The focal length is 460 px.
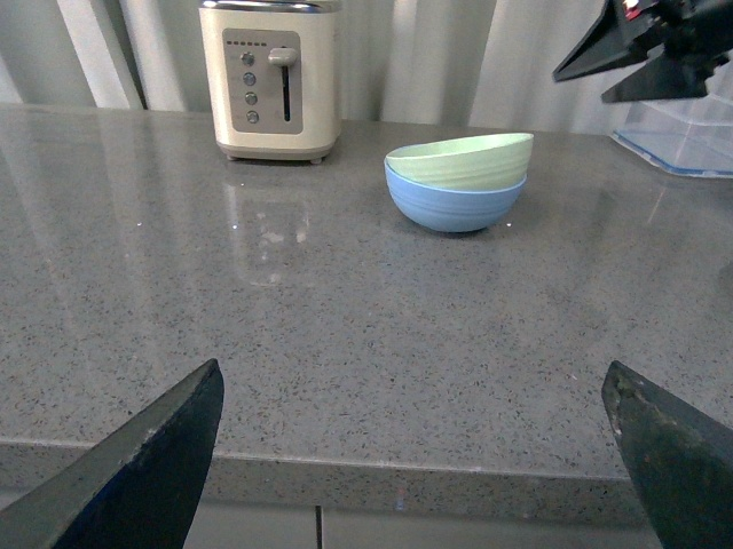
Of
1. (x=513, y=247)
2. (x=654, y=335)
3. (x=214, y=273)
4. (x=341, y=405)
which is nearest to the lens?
(x=341, y=405)

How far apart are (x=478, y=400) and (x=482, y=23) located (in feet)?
2.198

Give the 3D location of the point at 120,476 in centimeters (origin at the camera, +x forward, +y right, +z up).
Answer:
(6.6, -3.6, -2.8)

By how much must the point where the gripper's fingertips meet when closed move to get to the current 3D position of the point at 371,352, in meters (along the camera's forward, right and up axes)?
(0.189, -0.005, -0.024)

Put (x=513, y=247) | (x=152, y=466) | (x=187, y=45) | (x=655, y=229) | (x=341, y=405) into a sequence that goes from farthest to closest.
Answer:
(x=187, y=45)
(x=655, y=229)
(x=513, y=247)
(x=341, y=405)
(x=152, y=466)

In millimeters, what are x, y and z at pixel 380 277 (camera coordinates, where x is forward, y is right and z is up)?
(370, 12, 3)

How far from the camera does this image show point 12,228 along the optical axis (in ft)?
1.379

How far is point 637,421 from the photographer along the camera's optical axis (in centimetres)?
8.8

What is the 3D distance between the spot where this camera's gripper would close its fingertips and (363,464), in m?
0.140

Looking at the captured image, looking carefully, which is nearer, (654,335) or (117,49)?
(654,335)

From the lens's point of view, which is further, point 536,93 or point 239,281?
point 536,93

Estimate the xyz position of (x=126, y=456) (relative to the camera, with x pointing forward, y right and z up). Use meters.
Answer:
(0.069, -0.036, -0.027)

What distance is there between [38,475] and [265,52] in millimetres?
438

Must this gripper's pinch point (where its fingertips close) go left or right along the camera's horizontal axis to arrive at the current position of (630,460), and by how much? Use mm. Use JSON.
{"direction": "right", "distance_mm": 44}

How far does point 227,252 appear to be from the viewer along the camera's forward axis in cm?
39.7

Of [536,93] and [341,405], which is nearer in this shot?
[341,405]

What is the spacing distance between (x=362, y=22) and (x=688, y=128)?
1.620 feet

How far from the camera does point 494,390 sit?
0.878ft

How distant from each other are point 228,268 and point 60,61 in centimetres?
69.0

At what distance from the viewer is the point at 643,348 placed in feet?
1.002

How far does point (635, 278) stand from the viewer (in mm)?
385

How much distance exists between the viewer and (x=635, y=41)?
0.336m

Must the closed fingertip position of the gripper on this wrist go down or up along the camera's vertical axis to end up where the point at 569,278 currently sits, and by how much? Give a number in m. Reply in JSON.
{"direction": "up", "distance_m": 0.024}

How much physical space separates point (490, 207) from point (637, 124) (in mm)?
502

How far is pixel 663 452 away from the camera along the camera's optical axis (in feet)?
0.269

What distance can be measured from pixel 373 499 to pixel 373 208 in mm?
313

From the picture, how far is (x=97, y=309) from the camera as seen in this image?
31.9cm
